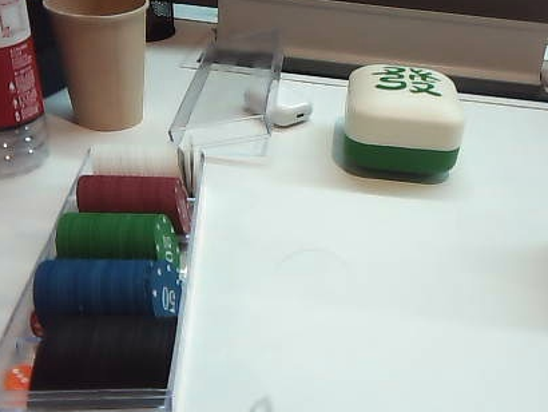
Would you say the surface at <217, 325> or the surface at <419, 40> is farther from the camera? Answer in JSON. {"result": "surface at <419, 40>"}
Would you say the surface at <87, 356> or the surface at <428, 233> is farther from the camera? Answer in JSON. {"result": "surface at <428, 233>"}
Would you say the surface at <421, 216> or the surface at <118, 111> is farther from the camera? Answer in JSON. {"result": "surface at <118, 111>"}
